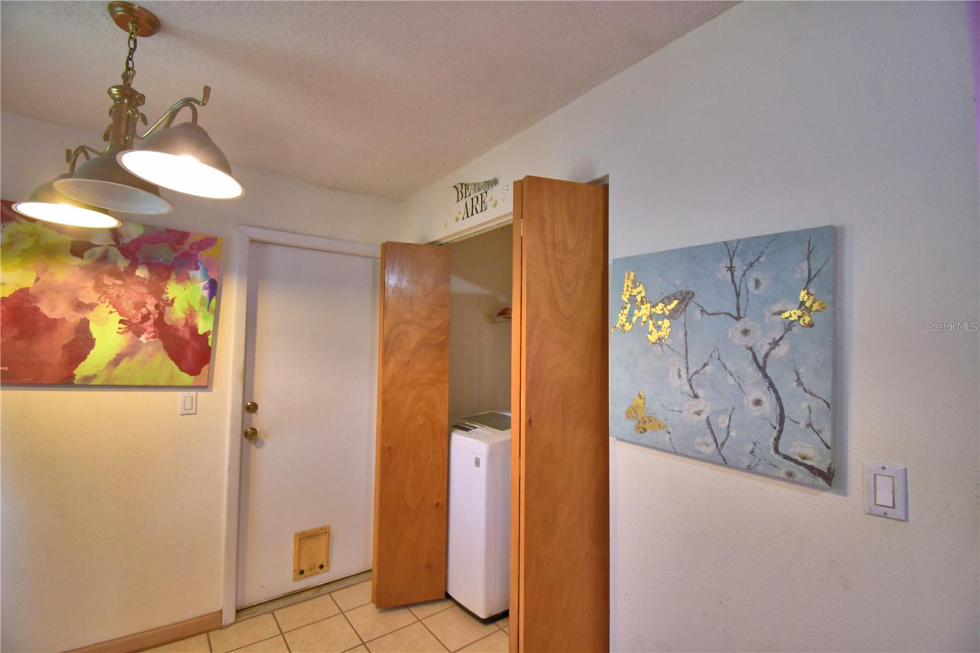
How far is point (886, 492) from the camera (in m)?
0.875
